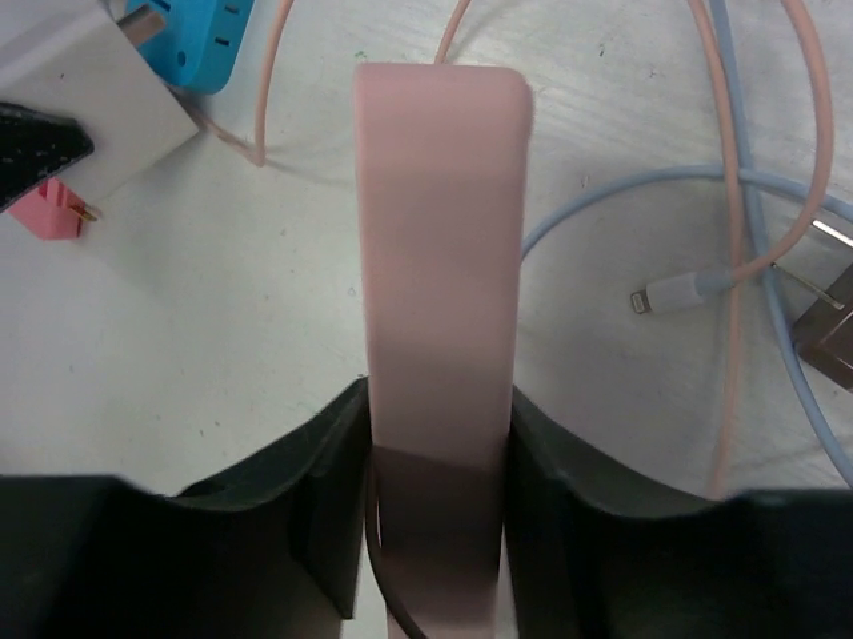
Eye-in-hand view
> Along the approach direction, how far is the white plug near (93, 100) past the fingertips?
10.6 cm.
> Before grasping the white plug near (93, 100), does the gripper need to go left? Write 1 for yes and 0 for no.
1
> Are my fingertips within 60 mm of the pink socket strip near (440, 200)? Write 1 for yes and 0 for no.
0
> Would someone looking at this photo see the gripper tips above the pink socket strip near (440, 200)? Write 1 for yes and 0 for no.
0.
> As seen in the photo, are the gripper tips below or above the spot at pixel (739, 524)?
Above.
